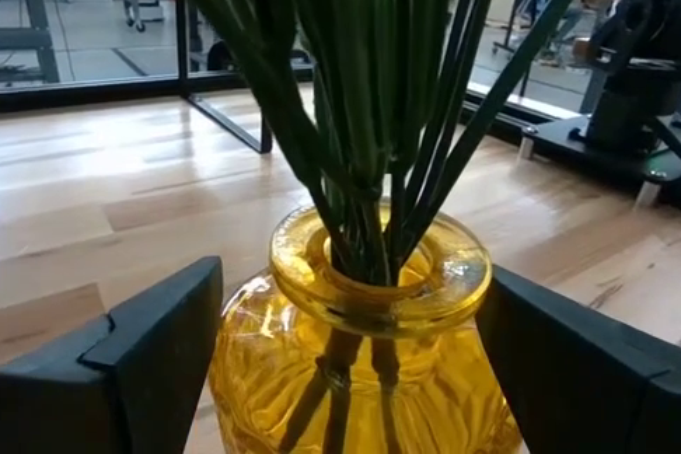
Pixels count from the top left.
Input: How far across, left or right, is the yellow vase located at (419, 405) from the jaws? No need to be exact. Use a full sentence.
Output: In the left-right direction, the yellow vase located at (419, 405) is displaced from the claw by 11 millimeters to the right.
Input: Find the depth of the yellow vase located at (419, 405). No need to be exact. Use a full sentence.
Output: The camera sees the yellow vase located at (419, 405) at a depth of 88 millimeters.
